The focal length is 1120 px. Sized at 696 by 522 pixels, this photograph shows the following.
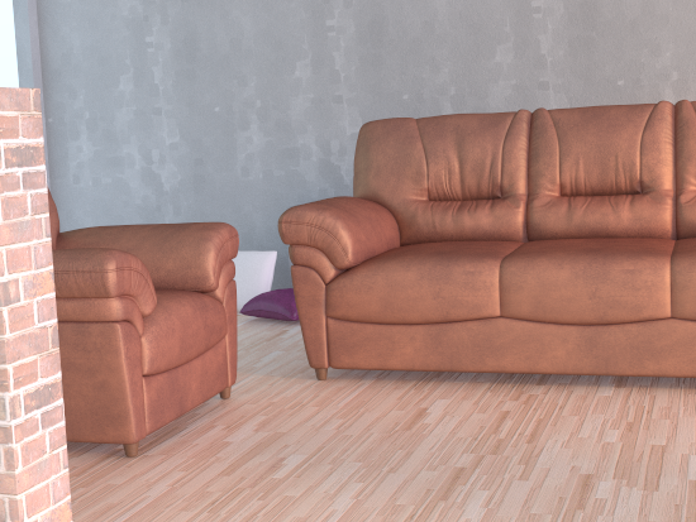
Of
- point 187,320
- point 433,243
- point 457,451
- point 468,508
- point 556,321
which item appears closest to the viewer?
point 468,508

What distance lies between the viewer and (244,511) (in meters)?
2.79

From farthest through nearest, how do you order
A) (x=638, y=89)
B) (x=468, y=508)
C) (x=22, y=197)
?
(x=638, y=89)
(x=468, y=508)
(x=22, y=197)

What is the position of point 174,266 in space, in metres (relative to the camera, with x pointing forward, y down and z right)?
(3.80, 0.02, -0.59)

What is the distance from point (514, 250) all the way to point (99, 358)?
5.47ft

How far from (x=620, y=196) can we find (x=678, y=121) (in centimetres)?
37

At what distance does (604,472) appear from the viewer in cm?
298

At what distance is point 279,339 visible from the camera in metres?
5.04

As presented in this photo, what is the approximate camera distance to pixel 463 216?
178 inches

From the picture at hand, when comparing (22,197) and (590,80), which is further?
(590,80)

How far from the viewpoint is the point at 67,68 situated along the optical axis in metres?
6.28

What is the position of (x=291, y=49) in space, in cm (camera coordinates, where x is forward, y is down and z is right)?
(586, -111, -30)

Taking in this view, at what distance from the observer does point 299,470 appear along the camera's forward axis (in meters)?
3.10

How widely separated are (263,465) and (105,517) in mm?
529

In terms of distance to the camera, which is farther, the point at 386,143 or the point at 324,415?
the point at 386,143

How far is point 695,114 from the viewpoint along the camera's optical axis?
4.41 m

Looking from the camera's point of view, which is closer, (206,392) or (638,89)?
(206,392)

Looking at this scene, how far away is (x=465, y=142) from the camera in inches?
182

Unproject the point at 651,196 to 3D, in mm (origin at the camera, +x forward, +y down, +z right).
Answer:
(4354, -248, 1156)

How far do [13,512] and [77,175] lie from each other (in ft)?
13.8

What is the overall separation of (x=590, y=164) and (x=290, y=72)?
1993 mm

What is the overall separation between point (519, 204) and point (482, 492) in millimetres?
1850

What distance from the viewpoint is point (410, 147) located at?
4.70 meters
